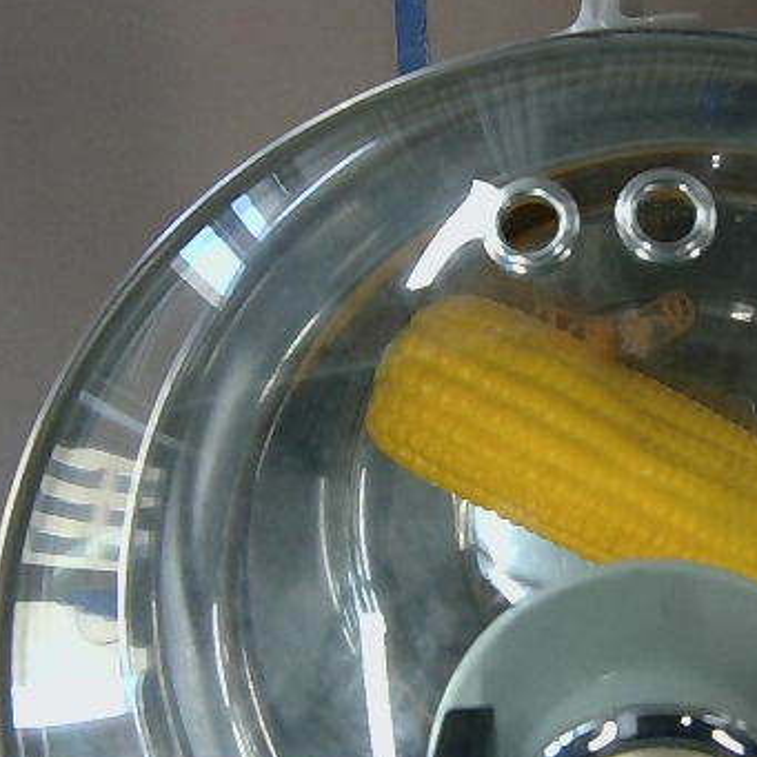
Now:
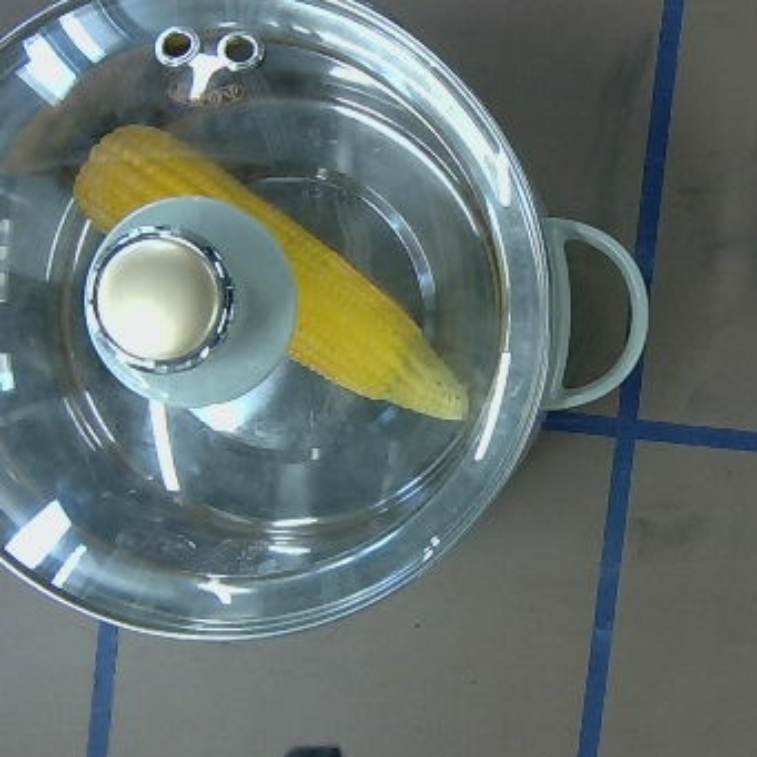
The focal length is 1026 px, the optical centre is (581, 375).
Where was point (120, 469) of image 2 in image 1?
out of view
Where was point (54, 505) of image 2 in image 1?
out of view
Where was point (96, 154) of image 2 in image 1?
[399, 369]
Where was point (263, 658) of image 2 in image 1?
out of view
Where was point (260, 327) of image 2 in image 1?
out of view
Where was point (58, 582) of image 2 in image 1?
out of view
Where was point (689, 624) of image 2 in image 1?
out of view
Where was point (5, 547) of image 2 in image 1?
out of view
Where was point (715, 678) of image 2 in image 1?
out of view
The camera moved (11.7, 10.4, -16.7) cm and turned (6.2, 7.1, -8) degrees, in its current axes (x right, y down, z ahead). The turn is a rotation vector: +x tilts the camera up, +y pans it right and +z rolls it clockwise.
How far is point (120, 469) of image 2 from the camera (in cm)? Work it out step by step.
Match in image 1: out of view, so can't triangulate
Estimated depth ≈ 43.0 cm
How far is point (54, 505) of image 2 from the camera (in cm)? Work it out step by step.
Match in image 1: out of view, so can't triangulate
Estimated depth ≈ 39.7 cm
